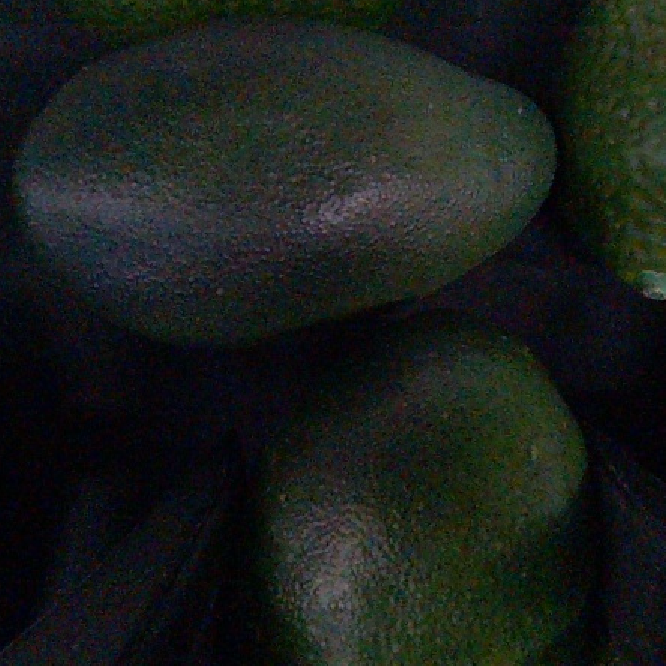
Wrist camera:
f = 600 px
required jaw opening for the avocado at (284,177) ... 0.05 m
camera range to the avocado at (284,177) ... 0.08 m
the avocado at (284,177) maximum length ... 0.08 m
